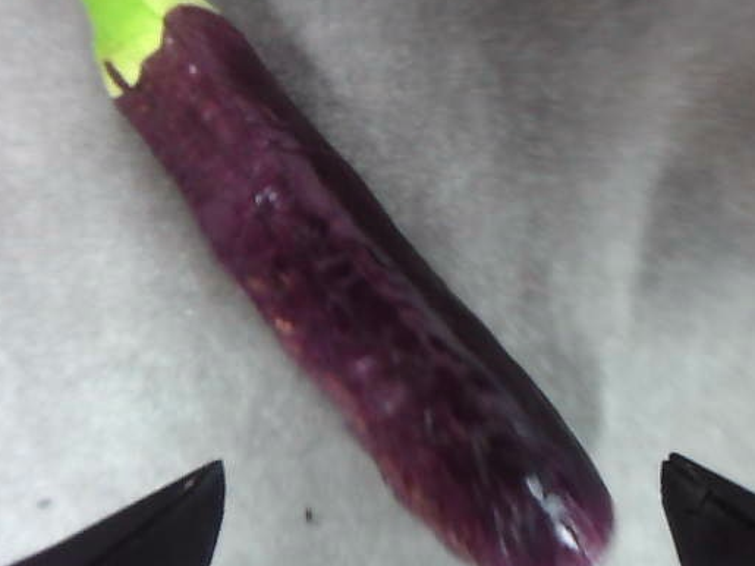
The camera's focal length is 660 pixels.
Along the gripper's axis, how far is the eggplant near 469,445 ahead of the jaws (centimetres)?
1.2
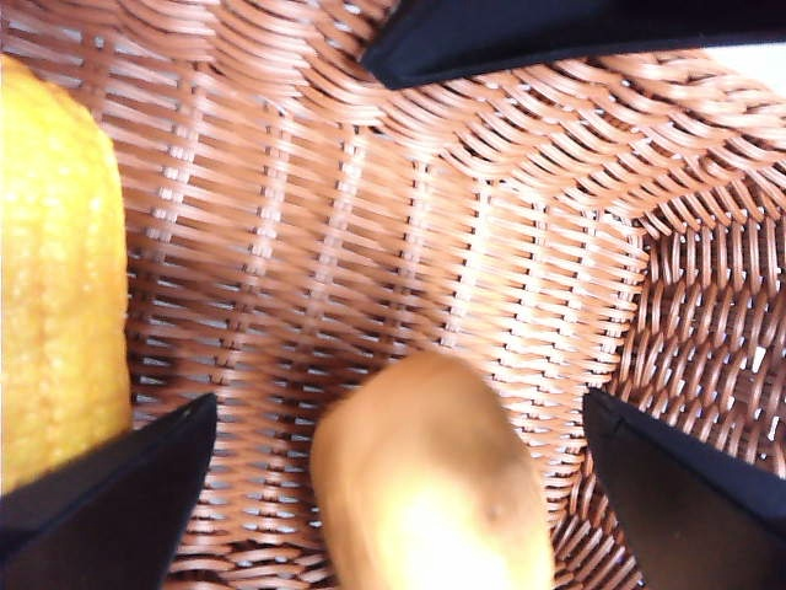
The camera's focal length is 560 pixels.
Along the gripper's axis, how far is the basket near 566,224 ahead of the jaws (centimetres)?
7.8
